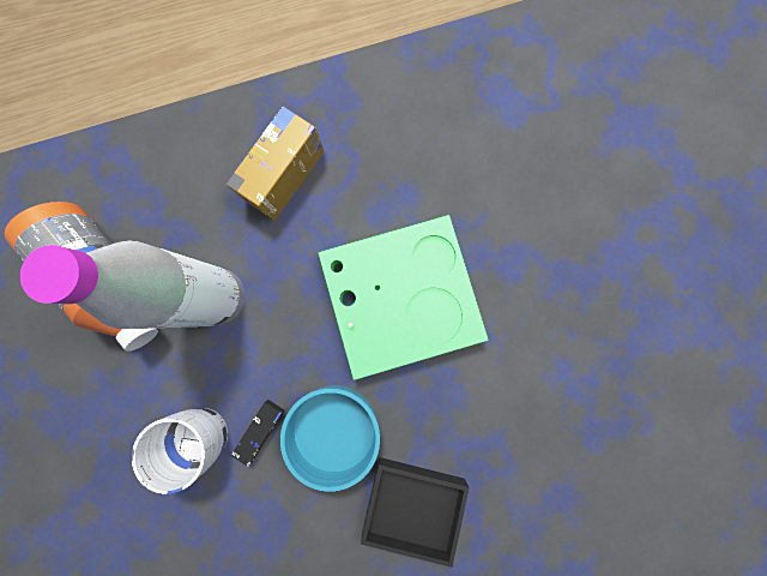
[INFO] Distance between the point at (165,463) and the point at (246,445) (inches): 3
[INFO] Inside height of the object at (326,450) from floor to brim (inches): 1
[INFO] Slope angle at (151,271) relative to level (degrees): 66
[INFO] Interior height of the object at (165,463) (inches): 2
